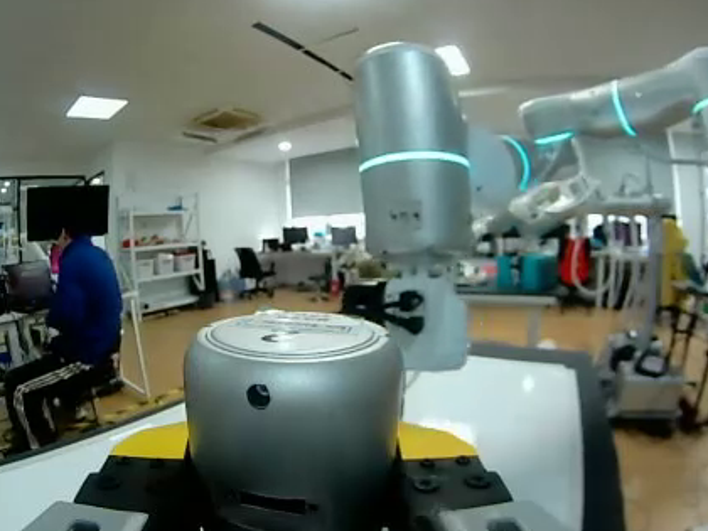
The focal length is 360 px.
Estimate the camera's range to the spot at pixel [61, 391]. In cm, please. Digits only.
116.6

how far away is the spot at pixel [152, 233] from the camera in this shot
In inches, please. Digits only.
178.9

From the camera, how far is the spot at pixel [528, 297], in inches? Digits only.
57.5

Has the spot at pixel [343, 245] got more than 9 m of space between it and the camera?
Nope

